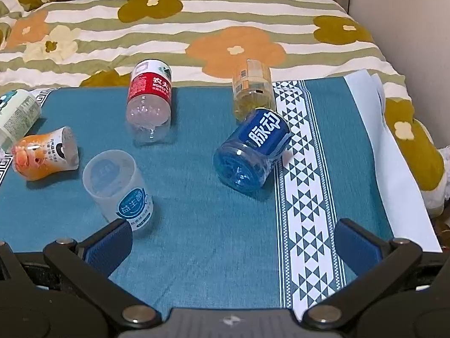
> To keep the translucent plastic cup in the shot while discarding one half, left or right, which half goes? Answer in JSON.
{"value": "right"}
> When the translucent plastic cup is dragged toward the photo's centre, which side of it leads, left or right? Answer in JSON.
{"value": "right"}
